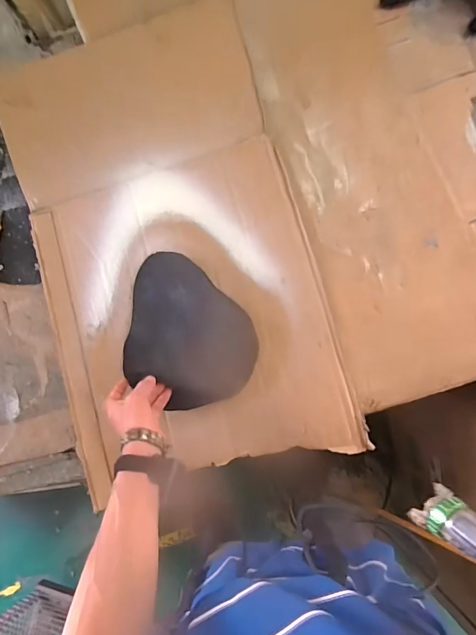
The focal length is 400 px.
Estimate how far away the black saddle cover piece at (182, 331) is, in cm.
67.7
